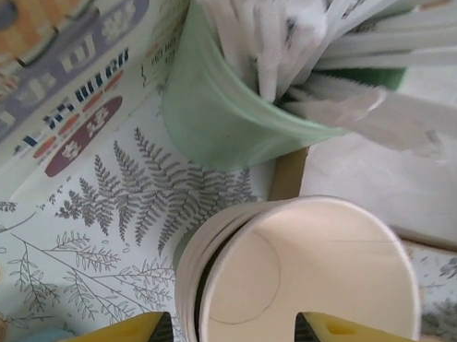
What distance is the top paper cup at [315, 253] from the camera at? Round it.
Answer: Approximately 20 centimetres
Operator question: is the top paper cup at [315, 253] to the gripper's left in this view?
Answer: No
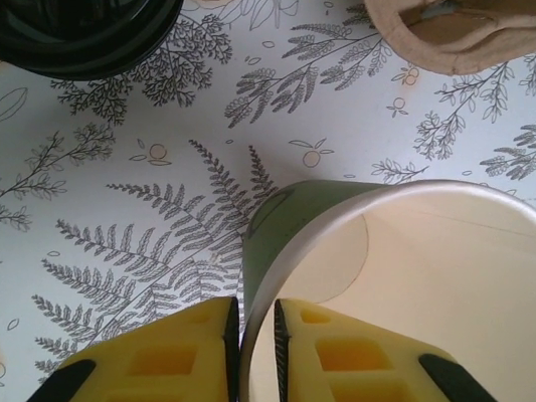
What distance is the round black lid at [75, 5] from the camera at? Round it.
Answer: Approximately 14 centimetres
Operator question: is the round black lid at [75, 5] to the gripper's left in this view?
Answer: Yes
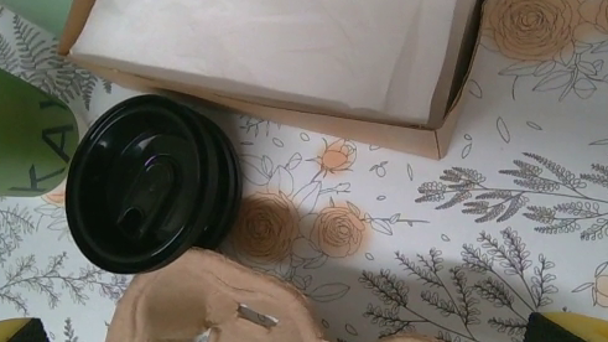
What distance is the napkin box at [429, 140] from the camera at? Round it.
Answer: Approximately 21 centimetres
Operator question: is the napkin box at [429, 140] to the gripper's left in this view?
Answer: No
